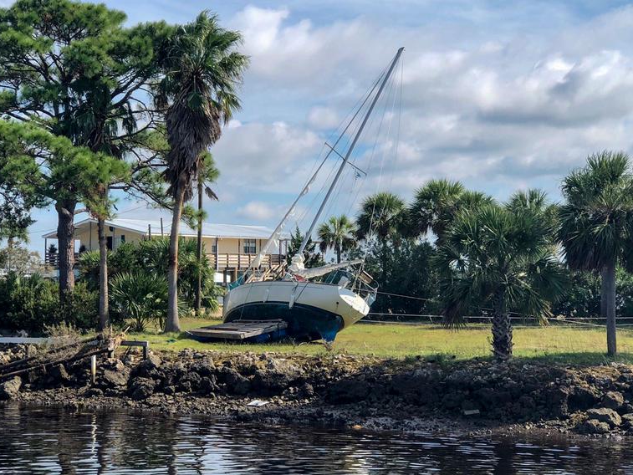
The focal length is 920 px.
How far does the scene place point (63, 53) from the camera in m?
35.3

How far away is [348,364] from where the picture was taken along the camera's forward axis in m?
27.0

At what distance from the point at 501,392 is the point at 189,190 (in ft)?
57.4

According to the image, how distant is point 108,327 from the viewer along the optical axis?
33.9 meters

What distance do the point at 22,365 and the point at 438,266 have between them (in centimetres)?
1378

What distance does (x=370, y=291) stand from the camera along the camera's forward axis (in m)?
36.4

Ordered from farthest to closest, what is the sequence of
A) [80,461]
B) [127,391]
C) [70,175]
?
[70,175] > [127,391] > [80,461]

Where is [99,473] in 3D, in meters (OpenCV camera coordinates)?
(-4.10, 4.47, 17.31)

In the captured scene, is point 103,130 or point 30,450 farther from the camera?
point 103,130

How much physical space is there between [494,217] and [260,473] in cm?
1310

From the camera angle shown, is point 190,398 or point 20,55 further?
point 20,55

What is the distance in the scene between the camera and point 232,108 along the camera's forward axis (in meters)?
36.4

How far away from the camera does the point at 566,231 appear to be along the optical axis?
28637mm

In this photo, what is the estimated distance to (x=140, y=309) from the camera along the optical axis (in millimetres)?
36067

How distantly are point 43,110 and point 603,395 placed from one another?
2419 centimetres

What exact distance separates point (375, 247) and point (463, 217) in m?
28.2

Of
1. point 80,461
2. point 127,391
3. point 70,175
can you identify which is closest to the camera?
point 80,461

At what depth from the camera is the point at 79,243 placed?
66466 millimetres

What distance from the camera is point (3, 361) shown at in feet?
98.2

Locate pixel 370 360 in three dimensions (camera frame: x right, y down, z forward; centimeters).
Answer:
(160, 366, 2743)

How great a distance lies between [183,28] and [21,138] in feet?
25.7

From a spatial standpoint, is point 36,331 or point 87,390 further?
point 36,331

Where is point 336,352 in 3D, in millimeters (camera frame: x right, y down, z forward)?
(643, 3688, 29433)
